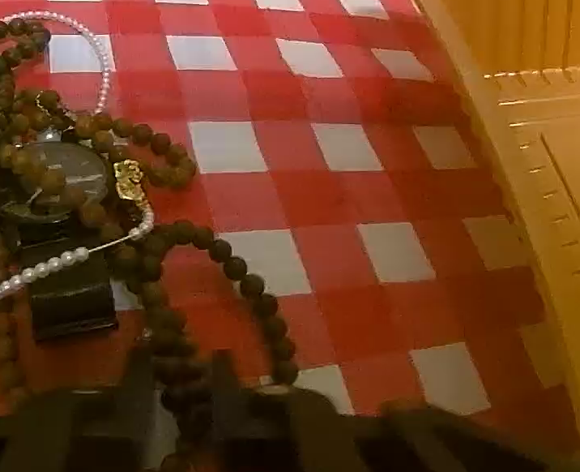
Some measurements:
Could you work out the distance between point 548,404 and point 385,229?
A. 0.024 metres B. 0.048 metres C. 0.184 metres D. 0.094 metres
D

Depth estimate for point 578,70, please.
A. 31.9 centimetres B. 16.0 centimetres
A

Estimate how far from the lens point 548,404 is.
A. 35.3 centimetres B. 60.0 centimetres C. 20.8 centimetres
C

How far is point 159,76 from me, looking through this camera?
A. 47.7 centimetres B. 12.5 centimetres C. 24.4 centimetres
C

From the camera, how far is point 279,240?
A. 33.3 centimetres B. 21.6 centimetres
B

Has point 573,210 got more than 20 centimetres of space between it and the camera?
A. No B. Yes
B

